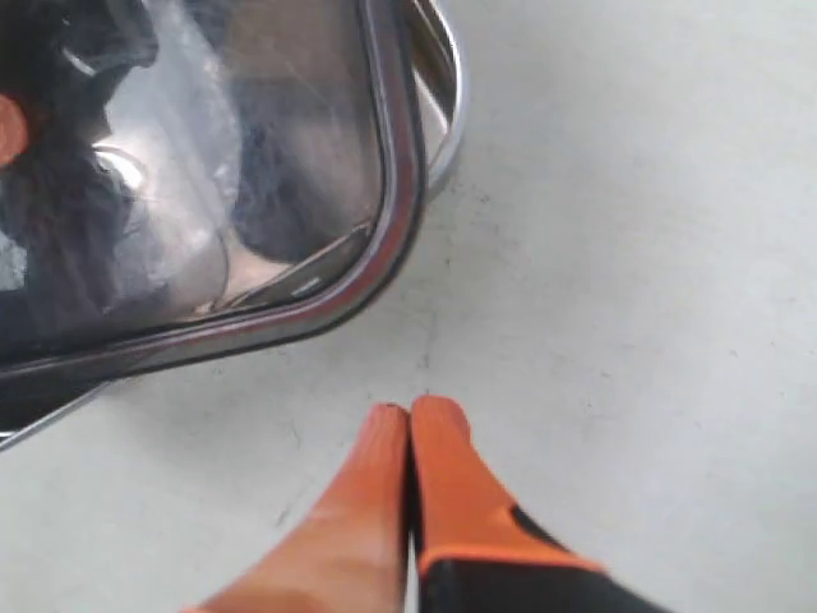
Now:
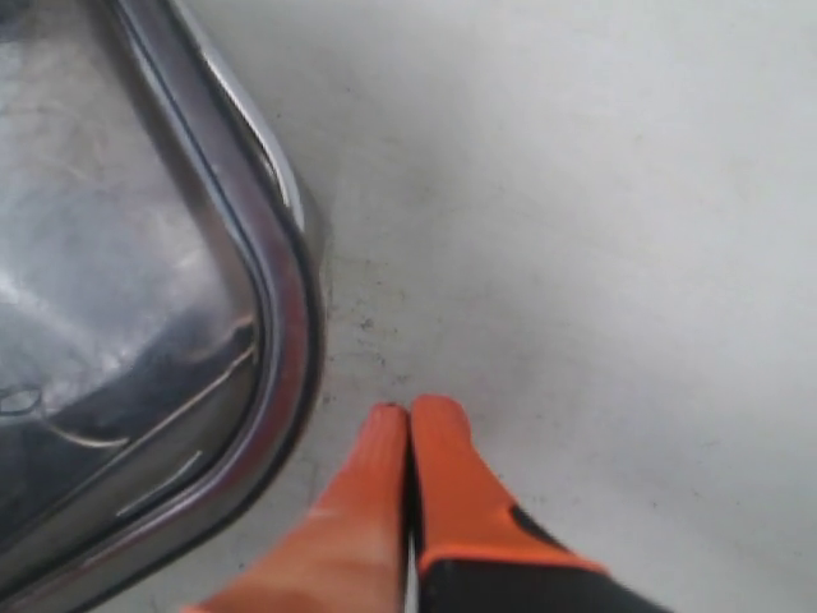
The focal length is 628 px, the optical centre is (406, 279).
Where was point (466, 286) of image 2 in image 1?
[575, 160]
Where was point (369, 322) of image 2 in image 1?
[488, 191]
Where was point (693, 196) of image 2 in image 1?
[784, 79]
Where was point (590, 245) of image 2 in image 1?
[689, 123]
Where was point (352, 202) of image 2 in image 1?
[480, 89]
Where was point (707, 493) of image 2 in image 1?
[789, 343]
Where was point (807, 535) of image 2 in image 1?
out of view
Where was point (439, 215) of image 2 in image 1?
[554, 99]
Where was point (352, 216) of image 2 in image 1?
[479, 101]
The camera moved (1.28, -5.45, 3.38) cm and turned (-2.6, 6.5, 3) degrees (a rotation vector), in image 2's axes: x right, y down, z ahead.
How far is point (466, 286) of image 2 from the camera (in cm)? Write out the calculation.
Same point in image 1: (575, 160)
Lens distortion: small
With the camera's turn undone = (575, 160) rotated by (2.6, -6.5, -3) degrees = (495, 127)
Shift in y = 127 − 286 = -159 px
Pixels from centre = 127 − 279 = -152 px
Depth = (focal length × move down − pixels from centre × move ahead) / shift = (628 × (-5.45) − (-152) × 3.38) / (-159) = (-3422.6 − (-513.76)) / (-159) = -2908.84 / (-159) = 18.3 cm
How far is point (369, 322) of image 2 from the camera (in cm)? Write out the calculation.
Same point in image 1: (488, 191)
Lens distortion: small
With the camera's turn undone = (488, 191) rotated by (2.6, -6.5, -3) degrees = (411, 160)
Shift in y = 160 − 322 = -162 px
Pixels from centre = 160 − 279 = -119 px
Depth = (focal length × move down − pixels from centre × move ahead) / shift = (628 × (-5.45) − (-119) × 3.38) / (-162) = (-3422.6 − (-402.22)) / (-162) = -3020.38 / (-162) = 18.6 cm
